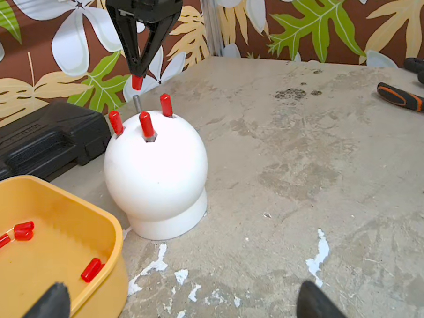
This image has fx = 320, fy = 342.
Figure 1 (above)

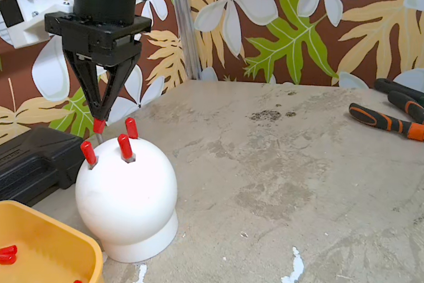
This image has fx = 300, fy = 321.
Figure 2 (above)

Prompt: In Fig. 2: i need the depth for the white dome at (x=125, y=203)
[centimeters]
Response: 30.3

